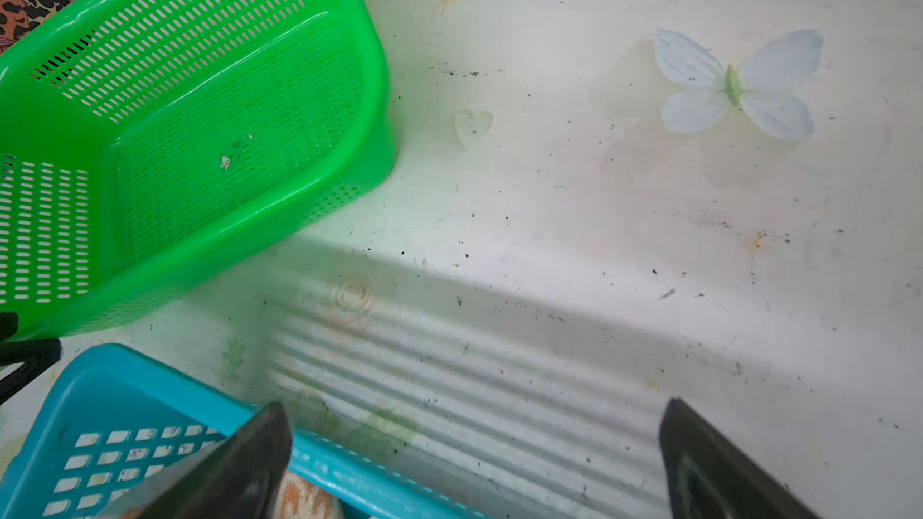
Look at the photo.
If the robot turns its camera a little to the right, does the green basket at <178, 124> move toward the middle of the view? Answer in JSON.
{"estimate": "no"}

If the pale butterfly at <753, 89> were pushed farther away from the gripper in the camera view, which side of the gripper would it end up on, left or right? Answer in JSON.
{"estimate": "right"}

